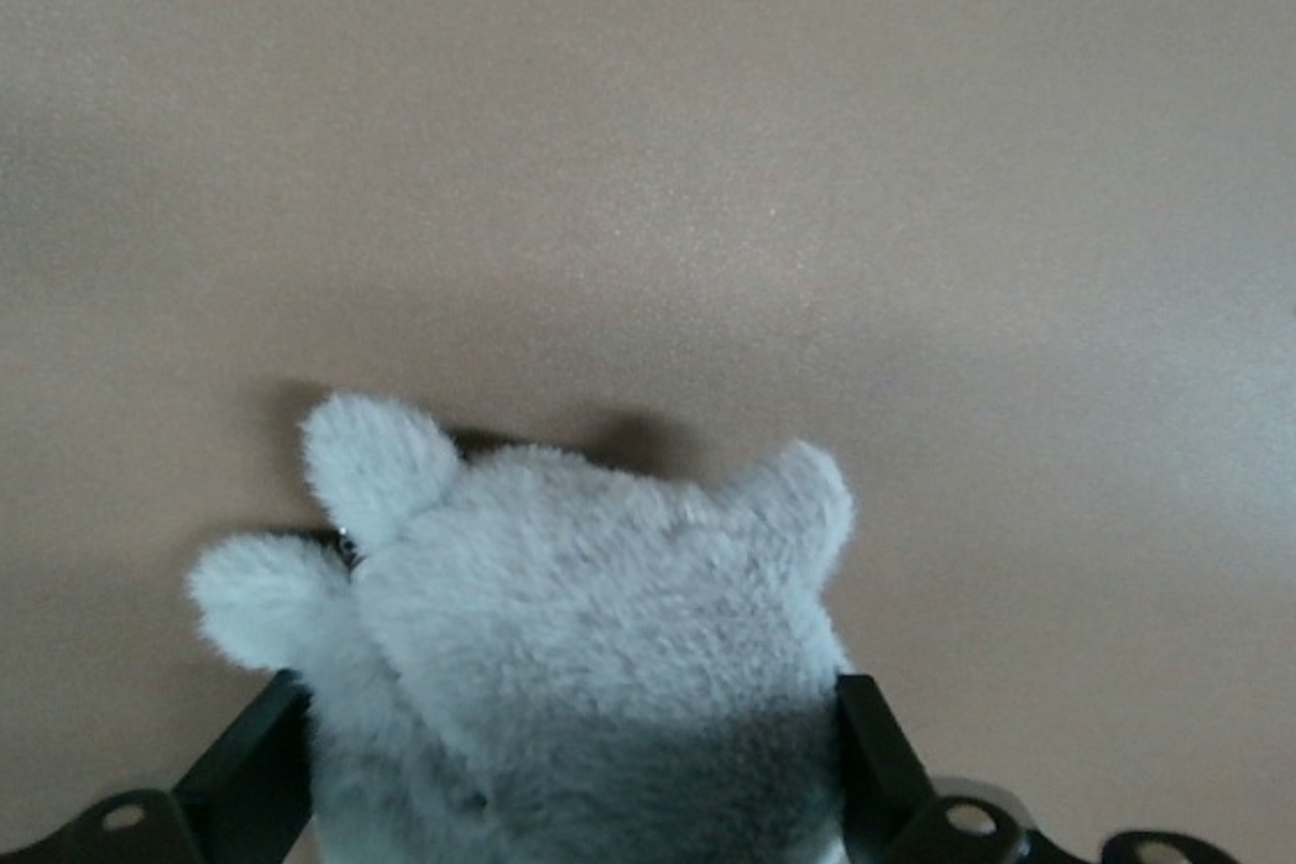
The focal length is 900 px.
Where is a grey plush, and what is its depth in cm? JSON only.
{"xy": [582, 703], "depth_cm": 12.8}
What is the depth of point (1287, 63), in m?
0.212
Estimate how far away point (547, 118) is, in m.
0.159
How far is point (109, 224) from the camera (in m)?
0.139
